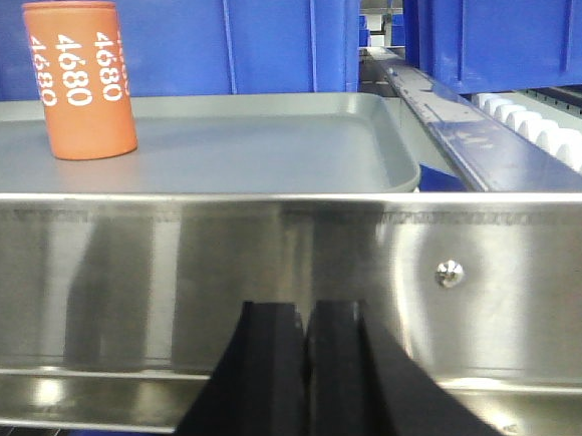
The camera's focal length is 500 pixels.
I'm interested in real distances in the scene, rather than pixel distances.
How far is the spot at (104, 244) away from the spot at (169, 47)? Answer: 271 millimeters
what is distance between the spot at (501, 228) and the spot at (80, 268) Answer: 142 millimeters
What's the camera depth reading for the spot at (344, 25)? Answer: 385 millimeters
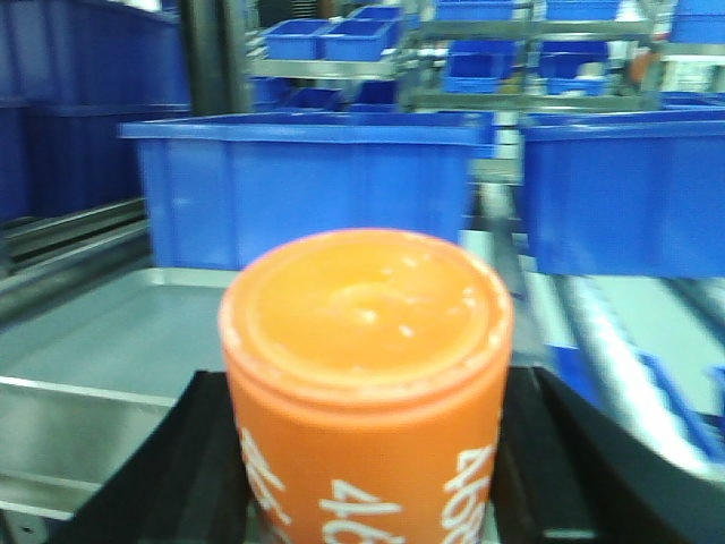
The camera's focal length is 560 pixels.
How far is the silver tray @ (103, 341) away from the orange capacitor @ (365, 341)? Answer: 429 millimeters
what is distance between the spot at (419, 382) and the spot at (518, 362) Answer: 337 millimeters
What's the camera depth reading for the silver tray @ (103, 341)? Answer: 451 millimeters
